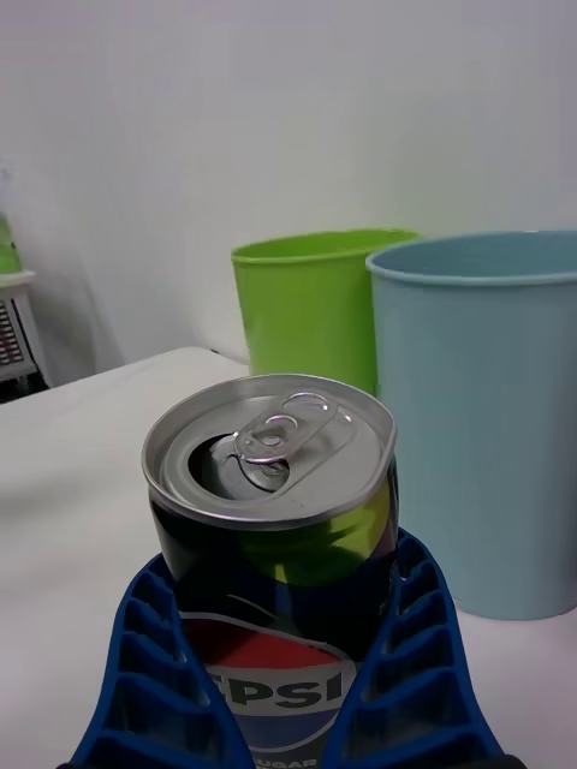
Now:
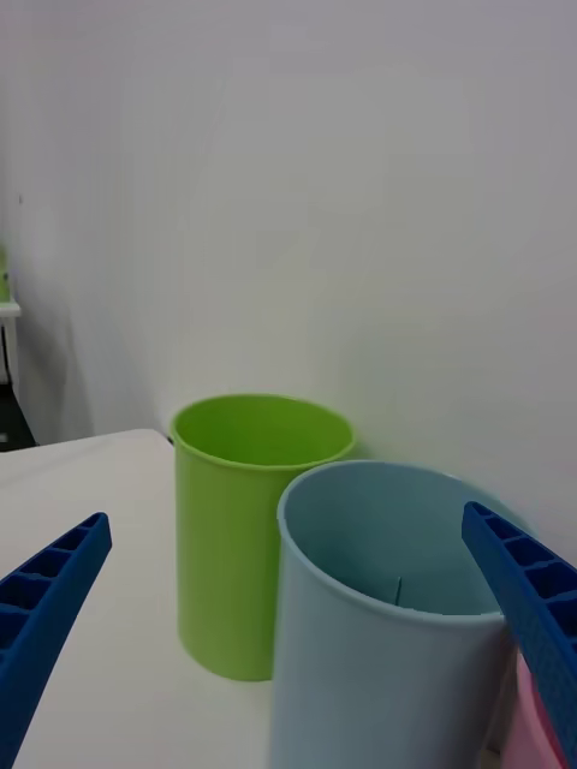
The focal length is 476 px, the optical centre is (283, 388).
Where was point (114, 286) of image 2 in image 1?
[123, 219]
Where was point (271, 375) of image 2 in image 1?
[306, 229]
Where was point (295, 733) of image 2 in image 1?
[421, 485]
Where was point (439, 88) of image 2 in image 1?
out of view
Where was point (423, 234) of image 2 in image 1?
out of view
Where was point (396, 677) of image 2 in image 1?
[525, 356]
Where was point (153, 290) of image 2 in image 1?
[164, 202]
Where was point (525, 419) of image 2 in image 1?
out of view
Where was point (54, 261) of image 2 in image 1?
[56, 224]
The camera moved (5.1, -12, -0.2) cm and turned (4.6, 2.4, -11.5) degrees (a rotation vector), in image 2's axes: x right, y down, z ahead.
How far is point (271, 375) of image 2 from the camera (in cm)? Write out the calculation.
Match in image 1: (306, 229)
Lens distortion: small
Corrected for the turn = (306, 229) rotated by (-4.6, -2.4, 11.5) degrees = (313, 276)
Disparity in y = 276 − 375 = -99 px
Pixels from centre = 276 − 388 = -112 px
Depth = (focal length × move down − pixels from centre × move ahead) ÷ disparity = (476 × (-12) − (-112) × (-0.2)) ÷ (-99) = (-5712 − 22.4) ÷ (-99) = -5734.4 ÷ (-99) = 57.9 cm
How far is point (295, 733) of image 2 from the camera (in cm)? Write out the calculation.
Match in image 1: (421, 485)
Lens distortion: too large to triangulate
Depth ≈ 29.8 cm
